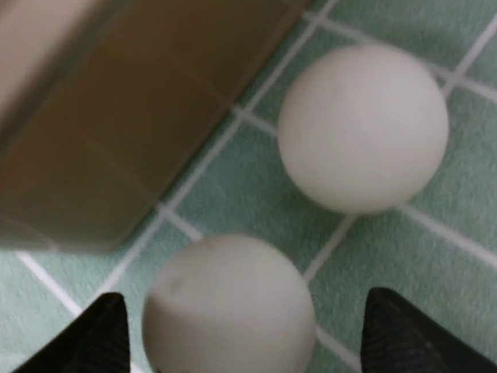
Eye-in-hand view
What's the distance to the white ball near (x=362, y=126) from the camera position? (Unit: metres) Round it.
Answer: Approx. 0.11 m
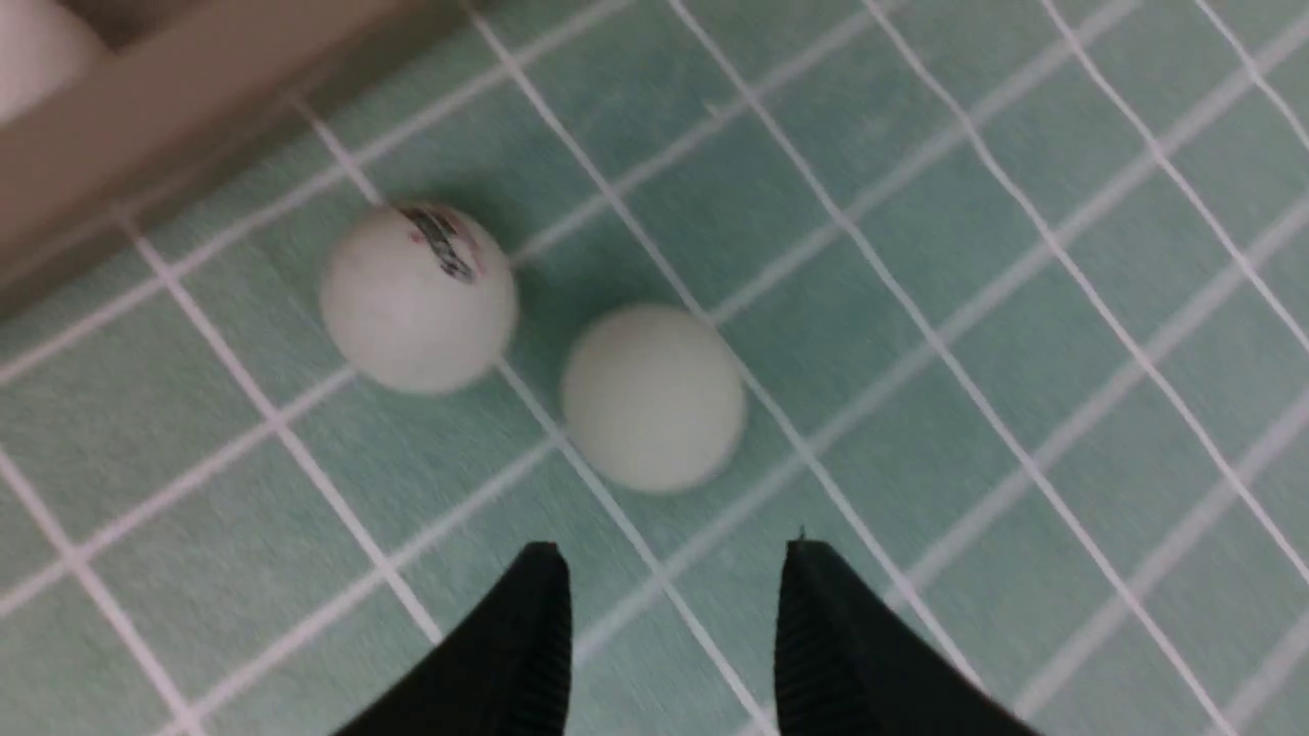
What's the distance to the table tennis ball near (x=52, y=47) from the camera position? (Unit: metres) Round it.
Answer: Approx. 0.18 m
